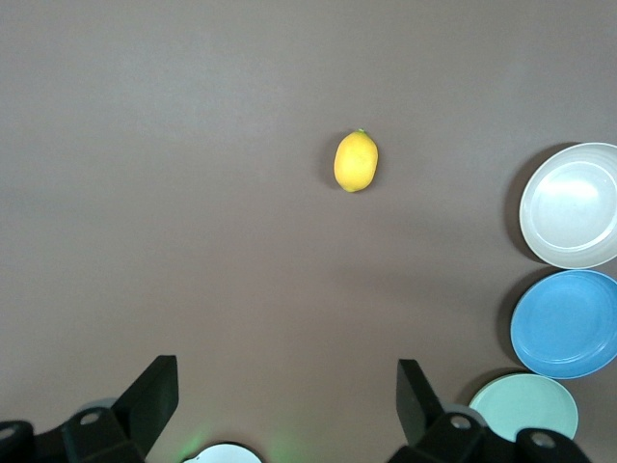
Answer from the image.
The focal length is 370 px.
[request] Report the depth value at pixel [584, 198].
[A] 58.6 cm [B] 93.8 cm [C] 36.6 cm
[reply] A
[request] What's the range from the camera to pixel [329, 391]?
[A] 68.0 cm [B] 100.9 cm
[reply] A
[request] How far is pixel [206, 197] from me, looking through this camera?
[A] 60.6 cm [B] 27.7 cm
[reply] A
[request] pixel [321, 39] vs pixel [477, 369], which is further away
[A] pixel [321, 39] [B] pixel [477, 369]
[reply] B
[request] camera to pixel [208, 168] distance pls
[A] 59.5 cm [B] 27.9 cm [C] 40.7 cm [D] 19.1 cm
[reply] A
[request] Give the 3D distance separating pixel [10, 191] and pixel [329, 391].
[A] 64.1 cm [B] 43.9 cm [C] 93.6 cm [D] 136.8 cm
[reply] A
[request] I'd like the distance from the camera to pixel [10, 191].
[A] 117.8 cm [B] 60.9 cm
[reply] B
